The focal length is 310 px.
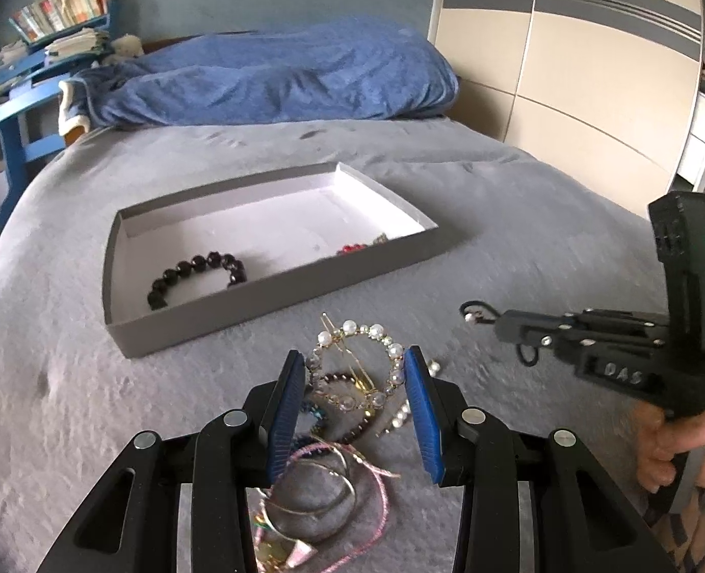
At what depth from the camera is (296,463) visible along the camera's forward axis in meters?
0.149

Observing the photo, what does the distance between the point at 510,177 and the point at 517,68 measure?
1162 millimetres

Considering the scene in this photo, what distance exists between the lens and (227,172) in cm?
45.2

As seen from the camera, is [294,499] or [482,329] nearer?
[294,499]

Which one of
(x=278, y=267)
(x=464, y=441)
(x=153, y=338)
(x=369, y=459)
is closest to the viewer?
(x=464, y=441)

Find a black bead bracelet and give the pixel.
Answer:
(198, 276)

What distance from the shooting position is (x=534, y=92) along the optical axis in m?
1.120

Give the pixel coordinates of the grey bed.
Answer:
[50,403]

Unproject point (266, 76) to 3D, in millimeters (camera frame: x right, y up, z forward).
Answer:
(-273, 656, 798)

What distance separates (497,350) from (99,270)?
0.377m

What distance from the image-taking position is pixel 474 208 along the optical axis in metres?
0.424

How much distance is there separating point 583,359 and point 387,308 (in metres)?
0.156

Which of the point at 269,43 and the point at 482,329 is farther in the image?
the point at 269,43

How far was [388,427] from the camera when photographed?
0.560 feet

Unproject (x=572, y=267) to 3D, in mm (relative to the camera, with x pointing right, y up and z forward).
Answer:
(283, 24, 333)

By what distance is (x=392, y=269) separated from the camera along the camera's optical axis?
0.284 m

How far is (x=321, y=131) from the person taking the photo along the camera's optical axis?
2.268ft

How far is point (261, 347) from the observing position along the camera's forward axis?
0.208 m

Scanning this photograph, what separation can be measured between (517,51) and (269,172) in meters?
1.596

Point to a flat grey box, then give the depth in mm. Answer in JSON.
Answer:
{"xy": [275, 296], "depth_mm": 222}
